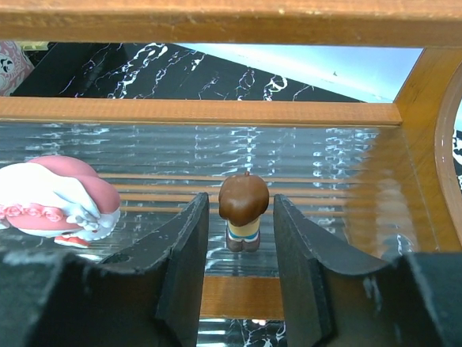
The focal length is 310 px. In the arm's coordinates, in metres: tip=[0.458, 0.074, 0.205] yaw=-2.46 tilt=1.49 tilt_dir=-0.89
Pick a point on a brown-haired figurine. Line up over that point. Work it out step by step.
Brown-haired figurine: pixel (244, 196)
Going straight down, the gripper lands at: (240, 200)
Gap right in the image ≈ 0.001 m
Gap up in the image ≈ -0.005 m
Image right, in the arm's axes = (cos(yaw), sin(yaw)) = (cos(-2.46), sin(-2.46)) = (-0.777, -0.630)
Image up, in the arm's axes = (-sin(yaw), cos(yaw)) = (0.630, -0.777)
Move = gap right × image right + gap up × image up = 0.001 × (-0.777, -0.630) + (-0.005) × (0.630, -0.777) = (-0.004, 0.003) m
Goal = tip + move = (0.458, 0.074) + (-0.004, 0.003) = (0.454, 0.077) m
Length of the move = √((-0.004)² + 0.003²) = 0.005 m
Lined up already (within 0.02 m)? 0.005 < 0.02, so yes
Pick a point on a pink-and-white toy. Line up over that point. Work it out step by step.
Pink-and-white toy: pixel (55, 196)
Going straight down, the gripper lands at: (240, 200)
Gap right in the image ≈ -0.078 m
Gap up in the image ≈ -0.009 m
Image right, in the arm's axes = (cos(yaw), sin(yaw)) = (cos(-2.46), sin(-2.46)) = (-0.777, -0.630)
Image up, in the arm's axes = (-sin(yaw), cos(yaw)) = (0.630, -0.777)
Move = gap right × image right + gap up × image up = -0.078 × (-0.777, -0.630) + (-0.009) × (0.630, -0.777) = (0.055, 0.056) m
Goal = tip + move = (0.458, 0.074) + (0.055, 0.056) = (0.513, 0.130) m
Length of the move = √(0.055² + 0.056²) = 0.078 m
Lined up already (within 0.02 m)? 0.078 ≥ 0.02, so no
